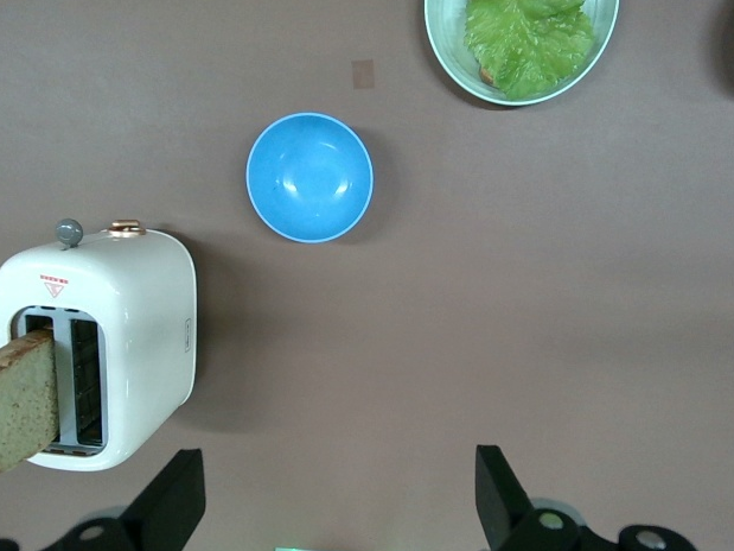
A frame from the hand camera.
(1) For this image, determine the depth of the point at 484,512. Answer in cm.
Solution: 14 cm.
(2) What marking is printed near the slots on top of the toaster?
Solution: A red triangle with red text
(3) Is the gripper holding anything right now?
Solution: No, nothing
(4) How much farther off is the point at 497,367 than the spot at 18,401? Answer in cm.
Solution: 18 cm.
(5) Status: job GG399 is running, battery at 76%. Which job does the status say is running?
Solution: The job that is running is GG399.
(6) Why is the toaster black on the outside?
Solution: It's actually white.
